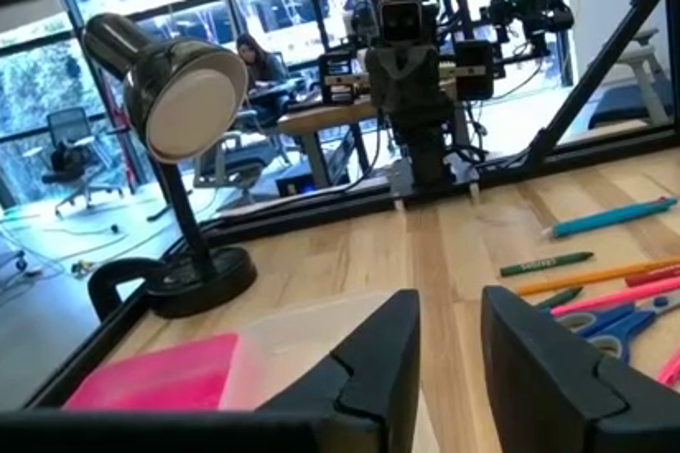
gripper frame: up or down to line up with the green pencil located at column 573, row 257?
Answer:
down
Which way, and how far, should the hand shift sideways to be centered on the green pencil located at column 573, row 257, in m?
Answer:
0.147 right
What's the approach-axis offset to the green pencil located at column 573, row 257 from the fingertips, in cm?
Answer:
36.2
